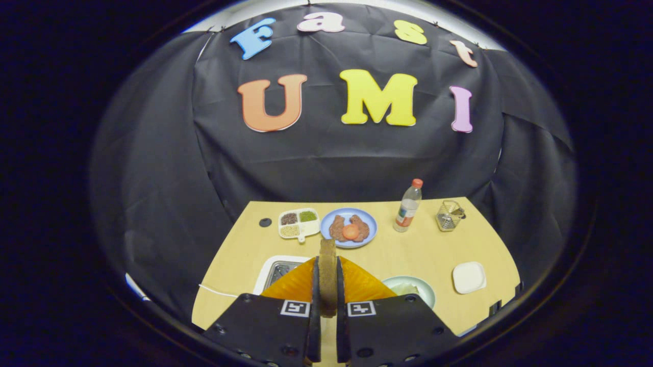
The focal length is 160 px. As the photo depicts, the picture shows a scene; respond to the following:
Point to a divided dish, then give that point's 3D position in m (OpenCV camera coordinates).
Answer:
(299, 223), at (-0.119, 0.153, 0.587)

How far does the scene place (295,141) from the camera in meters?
0.72

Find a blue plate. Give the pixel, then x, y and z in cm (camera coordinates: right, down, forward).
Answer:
[327, 223], at (-1.3, 15.3, 59.4)

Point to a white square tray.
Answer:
(469, 277)

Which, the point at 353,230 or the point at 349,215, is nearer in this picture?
the point at 353,230

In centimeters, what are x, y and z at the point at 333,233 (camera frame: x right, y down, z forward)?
(0.7, 18.3, 54.9)

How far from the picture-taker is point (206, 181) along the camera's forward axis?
0.69 meters

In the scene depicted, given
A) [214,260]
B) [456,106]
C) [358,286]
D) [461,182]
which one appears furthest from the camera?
[461,182]

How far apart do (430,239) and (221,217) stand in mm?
1065

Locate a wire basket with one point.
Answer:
[450, 214]

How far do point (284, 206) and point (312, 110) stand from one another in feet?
1.67

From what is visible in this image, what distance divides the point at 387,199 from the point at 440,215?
0.35m

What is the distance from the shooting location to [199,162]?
641 mm

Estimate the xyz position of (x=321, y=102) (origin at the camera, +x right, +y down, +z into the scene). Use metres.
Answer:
(-0.043, -0.433, 0.633)

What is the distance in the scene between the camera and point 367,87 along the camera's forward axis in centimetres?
58.5

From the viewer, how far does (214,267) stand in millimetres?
362

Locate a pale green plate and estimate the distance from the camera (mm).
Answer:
[416, 288], 311 mm

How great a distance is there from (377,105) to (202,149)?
2.993 ft

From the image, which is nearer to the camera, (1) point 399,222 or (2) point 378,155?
(1) point 399,222

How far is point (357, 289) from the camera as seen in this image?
85mm

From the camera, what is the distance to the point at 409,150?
0.73 meters

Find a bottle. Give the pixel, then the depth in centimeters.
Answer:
(408,206), 49.8 centimeters

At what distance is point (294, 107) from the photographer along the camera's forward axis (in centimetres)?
63.9
